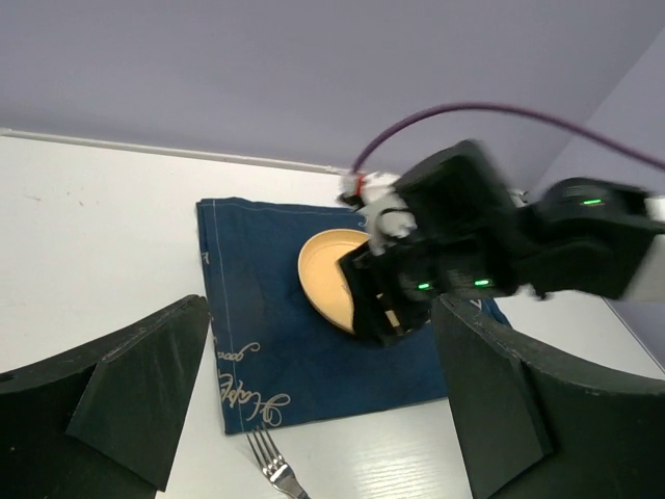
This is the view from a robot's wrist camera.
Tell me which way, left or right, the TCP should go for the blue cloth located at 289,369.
left
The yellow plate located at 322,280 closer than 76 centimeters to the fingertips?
yes
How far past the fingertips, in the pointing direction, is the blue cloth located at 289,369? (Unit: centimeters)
11.2
